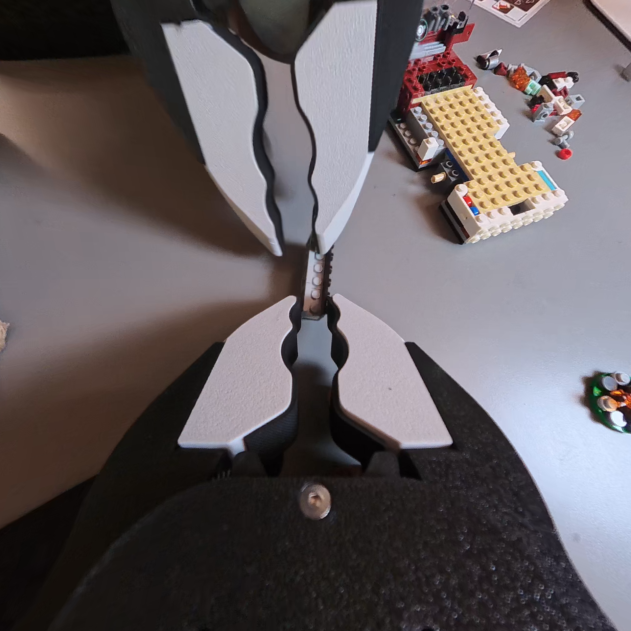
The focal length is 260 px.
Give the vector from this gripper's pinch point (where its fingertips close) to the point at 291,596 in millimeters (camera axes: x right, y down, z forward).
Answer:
(-3, 50, -105)

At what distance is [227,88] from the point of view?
9.4cm

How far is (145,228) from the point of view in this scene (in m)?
0.172

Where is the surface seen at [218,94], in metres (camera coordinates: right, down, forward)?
(-0.035, -0.079, 0.095)

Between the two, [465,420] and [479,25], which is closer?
[465,420]

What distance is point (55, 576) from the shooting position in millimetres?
44

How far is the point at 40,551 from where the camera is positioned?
10.4 cm

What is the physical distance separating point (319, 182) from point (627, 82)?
1.067 ft

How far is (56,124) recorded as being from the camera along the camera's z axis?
195 mm

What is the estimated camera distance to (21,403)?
138 mm

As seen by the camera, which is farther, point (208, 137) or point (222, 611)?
point (208, 137)

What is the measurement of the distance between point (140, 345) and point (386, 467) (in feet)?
0.483

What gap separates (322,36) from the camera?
0.084m

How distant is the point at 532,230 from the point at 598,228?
1.85 inches

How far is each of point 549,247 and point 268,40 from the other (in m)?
0.200

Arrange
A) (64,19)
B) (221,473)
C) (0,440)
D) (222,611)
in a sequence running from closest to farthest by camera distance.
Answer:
(222,611)
(221,473)
(0,440)
(64,19)

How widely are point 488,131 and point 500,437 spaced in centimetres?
20.4

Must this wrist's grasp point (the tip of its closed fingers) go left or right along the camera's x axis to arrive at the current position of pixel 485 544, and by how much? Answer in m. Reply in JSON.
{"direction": "right", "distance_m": 0.029}

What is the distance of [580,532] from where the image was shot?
12.9cm

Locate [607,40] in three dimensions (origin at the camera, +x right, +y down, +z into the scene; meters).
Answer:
(0.271, -0.256, 0.246)

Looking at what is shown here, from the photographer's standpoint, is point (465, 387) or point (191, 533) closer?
point (191, 533)

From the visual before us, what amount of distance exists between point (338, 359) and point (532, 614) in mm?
74

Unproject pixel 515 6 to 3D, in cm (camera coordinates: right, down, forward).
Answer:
(19.4, -30.0, 25.7)

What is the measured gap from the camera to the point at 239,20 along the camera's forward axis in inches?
4.17

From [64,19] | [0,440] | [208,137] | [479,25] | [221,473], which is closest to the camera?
[221,473]

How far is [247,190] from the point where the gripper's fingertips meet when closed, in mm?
62

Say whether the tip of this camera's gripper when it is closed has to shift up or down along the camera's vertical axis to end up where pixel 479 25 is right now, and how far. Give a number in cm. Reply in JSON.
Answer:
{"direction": "up", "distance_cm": 26.2}
